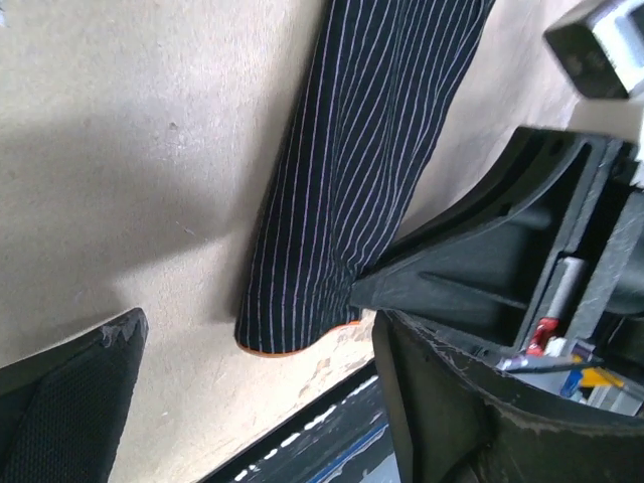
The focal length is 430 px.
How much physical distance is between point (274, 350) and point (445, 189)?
0.150 metres

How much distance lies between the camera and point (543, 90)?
304 millimetres

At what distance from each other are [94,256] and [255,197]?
0.063 meters

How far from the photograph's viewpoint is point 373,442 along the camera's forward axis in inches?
13.28

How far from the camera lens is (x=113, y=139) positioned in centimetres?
12.5

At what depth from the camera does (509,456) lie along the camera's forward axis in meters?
0.070

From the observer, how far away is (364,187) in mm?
188

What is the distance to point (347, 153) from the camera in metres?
0.181

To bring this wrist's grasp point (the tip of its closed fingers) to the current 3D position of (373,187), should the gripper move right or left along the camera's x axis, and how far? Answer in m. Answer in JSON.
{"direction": "right", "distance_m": 0.041}

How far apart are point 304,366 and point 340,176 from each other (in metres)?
0.118

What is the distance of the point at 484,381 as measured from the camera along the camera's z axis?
90 millimetres

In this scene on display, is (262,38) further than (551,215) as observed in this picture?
No

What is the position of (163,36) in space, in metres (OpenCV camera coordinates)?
(-0.046, -0.060, 0.123)

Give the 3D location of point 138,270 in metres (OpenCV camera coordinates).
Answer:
(-0.065, 0.010, 0.148)

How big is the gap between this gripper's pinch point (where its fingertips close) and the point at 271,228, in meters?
0.041

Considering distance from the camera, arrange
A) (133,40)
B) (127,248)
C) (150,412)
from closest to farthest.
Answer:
(133,40), (127,248), (150,412)

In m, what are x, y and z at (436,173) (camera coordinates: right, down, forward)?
(0.065, -0.039, 0.255)

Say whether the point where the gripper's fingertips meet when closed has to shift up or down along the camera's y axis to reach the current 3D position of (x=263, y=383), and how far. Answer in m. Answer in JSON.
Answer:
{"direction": "down", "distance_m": 0.048}

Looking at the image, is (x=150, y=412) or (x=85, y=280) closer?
(x=85, y=280)

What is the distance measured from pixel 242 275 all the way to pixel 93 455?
92 millimetres

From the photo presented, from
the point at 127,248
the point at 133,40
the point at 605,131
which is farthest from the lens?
the point at 605,131

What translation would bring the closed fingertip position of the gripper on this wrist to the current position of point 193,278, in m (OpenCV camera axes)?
(-0.032, -0.012, 0.019)

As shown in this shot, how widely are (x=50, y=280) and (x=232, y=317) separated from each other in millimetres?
79

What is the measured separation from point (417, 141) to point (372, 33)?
5.8 cm

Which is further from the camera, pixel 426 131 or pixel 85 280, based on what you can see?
pixel 426 131

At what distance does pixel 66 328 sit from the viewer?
0.138 meters

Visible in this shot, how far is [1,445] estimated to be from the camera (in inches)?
2.70
